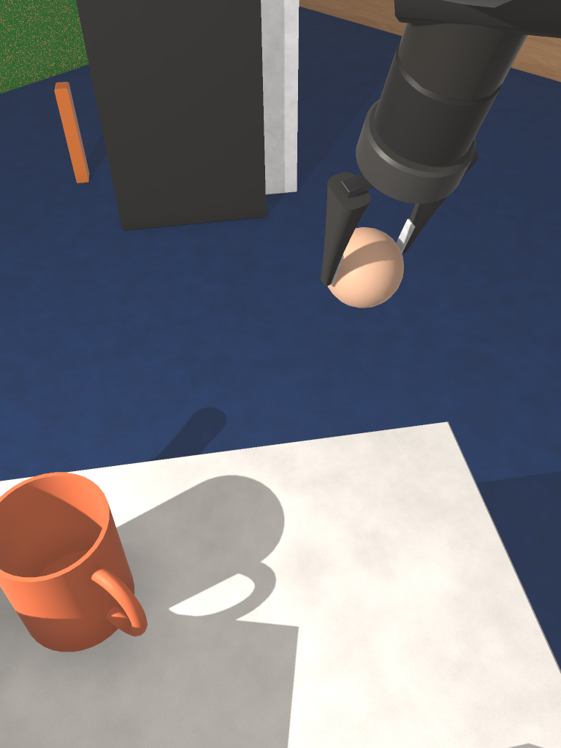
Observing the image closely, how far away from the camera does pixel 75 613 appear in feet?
1.43

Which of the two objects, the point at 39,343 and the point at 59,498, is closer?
the point at 59,498

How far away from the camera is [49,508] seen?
0.48m

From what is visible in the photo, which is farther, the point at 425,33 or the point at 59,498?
the point at 59,498

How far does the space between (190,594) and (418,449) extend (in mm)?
234

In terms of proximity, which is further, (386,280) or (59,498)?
(386,280)

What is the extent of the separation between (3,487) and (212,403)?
43.23 inches

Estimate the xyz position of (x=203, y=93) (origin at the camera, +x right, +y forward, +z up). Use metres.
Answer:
(-0.223, 1.942, 0.814)

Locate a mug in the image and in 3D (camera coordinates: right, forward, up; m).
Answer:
(51,543), at (-0.171, 0.501, -0.127)

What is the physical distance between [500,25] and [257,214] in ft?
6.48

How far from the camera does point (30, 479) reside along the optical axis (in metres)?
0.45

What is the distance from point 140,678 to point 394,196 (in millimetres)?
364

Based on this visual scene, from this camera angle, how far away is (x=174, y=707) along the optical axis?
1.454ft

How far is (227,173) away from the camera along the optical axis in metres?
2.13

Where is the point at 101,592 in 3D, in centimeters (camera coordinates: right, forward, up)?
(-11.8, 44.1, -14.3)

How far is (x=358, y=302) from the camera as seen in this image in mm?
548

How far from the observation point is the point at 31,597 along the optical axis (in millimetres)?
412

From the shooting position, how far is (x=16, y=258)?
2.11 meters
